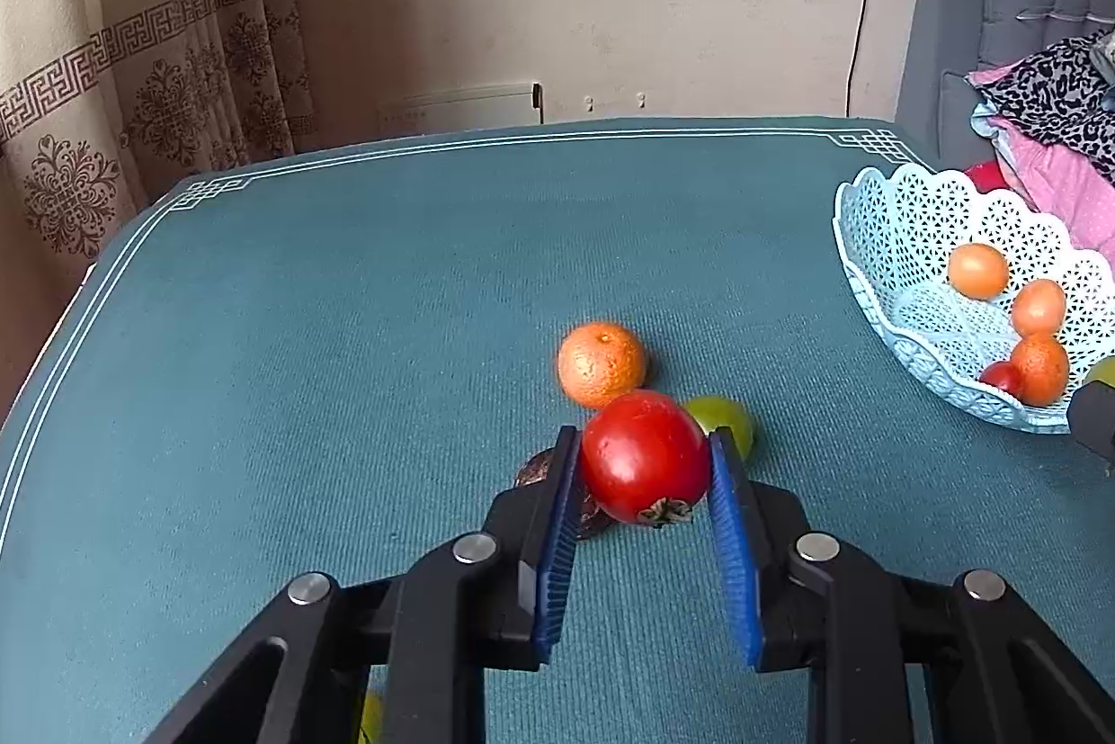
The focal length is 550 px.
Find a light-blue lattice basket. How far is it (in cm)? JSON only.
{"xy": [899, 230], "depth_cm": 33.5}
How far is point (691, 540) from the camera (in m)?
0.206
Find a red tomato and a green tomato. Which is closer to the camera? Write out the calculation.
Red tomato: at (645, 453), depth ≈ 10.4 cm
Green tomato: at (715, 405), depth ≈ 22.1 cm
Compare the depths: 10.4 < 22.1
Closer to the camera: red tomato
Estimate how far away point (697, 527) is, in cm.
21.0
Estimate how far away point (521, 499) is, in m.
0.092
